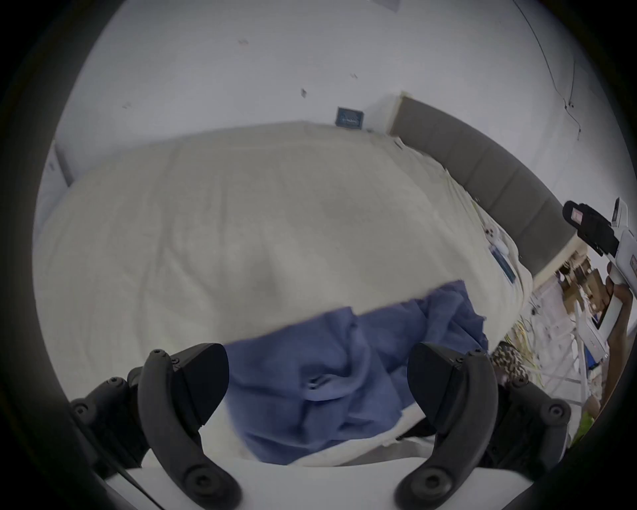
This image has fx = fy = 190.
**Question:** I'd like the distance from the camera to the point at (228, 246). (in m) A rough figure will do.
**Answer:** 0.30

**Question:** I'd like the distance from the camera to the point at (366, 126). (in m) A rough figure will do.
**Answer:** 1.02

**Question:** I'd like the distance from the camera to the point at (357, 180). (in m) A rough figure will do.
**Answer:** 0.51

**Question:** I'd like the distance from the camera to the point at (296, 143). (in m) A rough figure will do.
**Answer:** 0.62

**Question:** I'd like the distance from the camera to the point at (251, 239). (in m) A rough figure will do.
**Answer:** 0.32

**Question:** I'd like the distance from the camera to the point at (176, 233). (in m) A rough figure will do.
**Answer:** 0.29

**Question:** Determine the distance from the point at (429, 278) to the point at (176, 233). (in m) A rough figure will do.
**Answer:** 0.51

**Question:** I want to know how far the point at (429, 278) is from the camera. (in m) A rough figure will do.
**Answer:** 0.35

